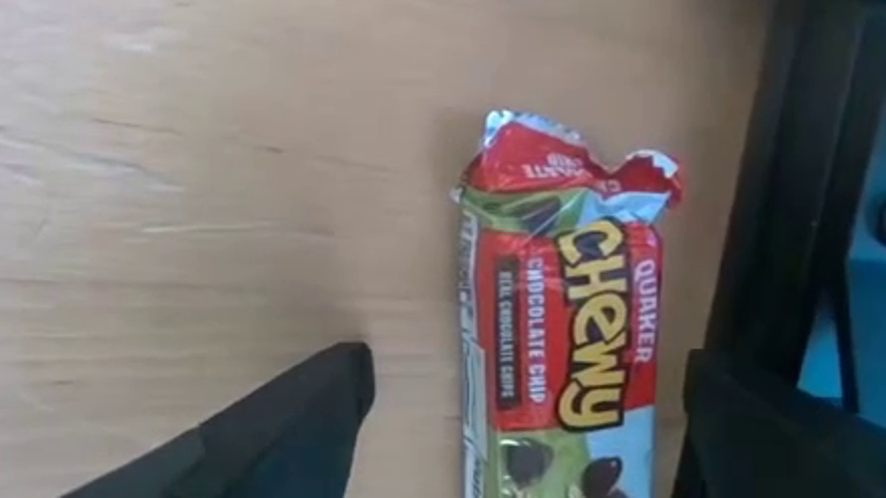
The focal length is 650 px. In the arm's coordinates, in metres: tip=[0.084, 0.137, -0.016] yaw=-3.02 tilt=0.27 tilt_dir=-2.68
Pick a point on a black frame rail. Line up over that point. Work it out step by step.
Black frame rail: at (828, 180)
Where the gripper would land: (525, 369)
Error right in the image ≈ 0.040 m
Error up in the image ≈ 0.032 m
Image right, in the arm's axes = (cos(yaw), sin(yaw)) = (cos(-3.02), sin(-3.02)) = (-0.993, -0.121)
Image up, in the arm's axes = (-sin(yaw), cos(yaw)) = (0.121, -0.993)
Move = error right × image right + error up × image up = 0.040 × (-0.993, -0.121) + 0.032 × (0.121, -0.993) = (-0.036, -0.037) m
Target = tip + move = (0.084, 0.137) + (-0.036, -0.037) = (0.048, 0.100) m
Length of the move = √((-0.036)² + (-0.037)²) = 0.052 m
Lined up before moving (within 0.02 m)? 0.052 ≥ 0.02, so no
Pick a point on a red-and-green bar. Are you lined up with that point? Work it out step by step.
Red-and-green bar: at (554, 341)
Where the gripper would land: (525, 369)
Error right in the image ≈ 0.001 m
Error up in the image ≈ 0.008 m
Image right, in the arm's axes = (cos(yaw), sin(yaw)) = (cos(-3.02), sin(-3.02)) = (-0.993, -0.121)
Image up, in the arm's axes = (-sin(yaw), cos(yaw)) = (0.121, -0.993)
Move = error right × image right + error up × image up = 0.001 × (-0.993, -0.121) + 0.008 × (0.121, -0.993) = (0.000, -0.008) m
Target = tip + move = (0.084, 0.137) + (0.000, -0.008) = (0.084, 0.129) m
Length of the move = √(0.000² + (-0.008)²) = 0.008 m
Lined up (within 0.02 m)? 0.008 < 0.02, so yes
